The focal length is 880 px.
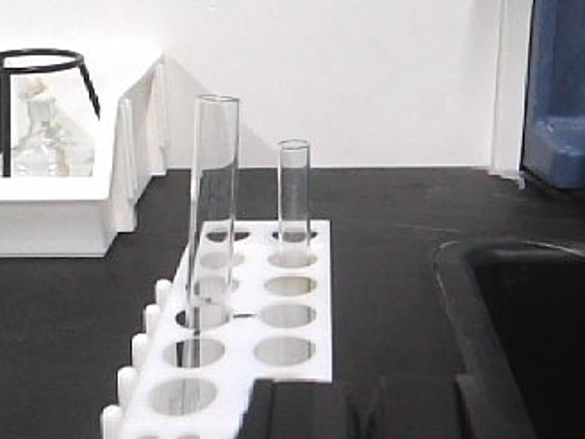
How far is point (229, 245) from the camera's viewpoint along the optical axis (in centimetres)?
36.7

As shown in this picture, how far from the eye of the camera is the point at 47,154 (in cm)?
71.8

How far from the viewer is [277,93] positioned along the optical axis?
32.68 inches

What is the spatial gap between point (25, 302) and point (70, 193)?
80 millimetres

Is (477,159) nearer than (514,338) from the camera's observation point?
No

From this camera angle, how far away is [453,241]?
67.4 cm

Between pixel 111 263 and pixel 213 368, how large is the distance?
13.35 inches

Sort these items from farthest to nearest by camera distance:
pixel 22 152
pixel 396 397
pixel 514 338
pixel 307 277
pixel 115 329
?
pixel 22 152 → pixel 514 338 → pixel 115 329 → pixel 307 277 → pixel 396 397

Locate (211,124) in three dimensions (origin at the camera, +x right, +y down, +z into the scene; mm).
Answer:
(-31, -37, 341)

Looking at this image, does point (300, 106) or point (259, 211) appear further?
point (300, 106)

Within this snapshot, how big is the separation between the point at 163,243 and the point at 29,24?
0.900 ft

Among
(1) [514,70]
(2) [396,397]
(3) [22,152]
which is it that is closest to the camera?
(2) [396,397]

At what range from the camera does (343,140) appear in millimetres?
844

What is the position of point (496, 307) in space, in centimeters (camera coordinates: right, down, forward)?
(15.2, 6.6, 65.1)

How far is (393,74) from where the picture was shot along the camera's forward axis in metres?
0.819

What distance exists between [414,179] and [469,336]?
0.981ft

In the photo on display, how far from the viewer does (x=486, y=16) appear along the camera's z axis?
0.797 meters

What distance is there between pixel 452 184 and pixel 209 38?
0.258 metres

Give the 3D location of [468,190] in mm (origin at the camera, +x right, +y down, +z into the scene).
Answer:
(156, -26, 779)

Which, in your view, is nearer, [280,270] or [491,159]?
[280,270]

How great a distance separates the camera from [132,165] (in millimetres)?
695

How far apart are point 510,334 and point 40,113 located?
15.83 inches

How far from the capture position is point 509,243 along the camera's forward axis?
2.179 ft
